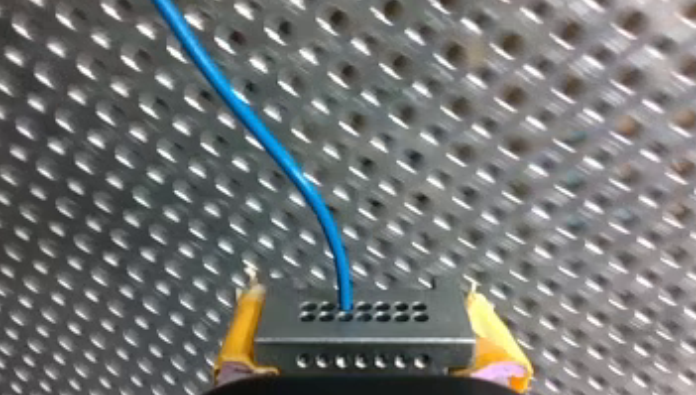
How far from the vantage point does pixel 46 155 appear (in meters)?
0.267

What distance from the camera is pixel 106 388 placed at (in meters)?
0.338

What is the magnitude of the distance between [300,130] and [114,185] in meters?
0.092

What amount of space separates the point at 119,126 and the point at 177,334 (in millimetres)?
115

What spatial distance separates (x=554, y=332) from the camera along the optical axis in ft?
0.896

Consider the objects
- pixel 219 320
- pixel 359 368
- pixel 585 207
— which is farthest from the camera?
pixel 219 320

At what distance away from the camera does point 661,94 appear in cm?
21.6

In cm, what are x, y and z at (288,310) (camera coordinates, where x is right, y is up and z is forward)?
(-1.2, -2.3, 12.1)

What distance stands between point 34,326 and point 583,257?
28.1cm

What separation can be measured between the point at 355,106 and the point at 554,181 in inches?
3.32

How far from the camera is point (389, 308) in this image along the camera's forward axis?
0.121 meters

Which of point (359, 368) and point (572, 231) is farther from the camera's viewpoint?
point (572, 231)

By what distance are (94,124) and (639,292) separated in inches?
9.61

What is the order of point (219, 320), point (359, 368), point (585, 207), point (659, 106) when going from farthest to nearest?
point (219, 320) > point (585, 207) > point (659, 106) > point (359, 368)

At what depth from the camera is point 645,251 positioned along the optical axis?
0.808 feet

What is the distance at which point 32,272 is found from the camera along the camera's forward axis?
0.303 metres

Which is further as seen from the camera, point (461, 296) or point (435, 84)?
point (435, 84)

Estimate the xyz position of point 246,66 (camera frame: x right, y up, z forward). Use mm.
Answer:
(-39, 50, 234)

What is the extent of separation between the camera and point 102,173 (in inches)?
10.53

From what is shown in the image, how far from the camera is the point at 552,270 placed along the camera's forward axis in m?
0.257

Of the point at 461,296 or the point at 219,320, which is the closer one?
the point at 461,296

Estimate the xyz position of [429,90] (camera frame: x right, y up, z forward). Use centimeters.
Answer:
(3.1, 4.0, 22.8)

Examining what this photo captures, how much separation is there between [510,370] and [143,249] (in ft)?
0.706
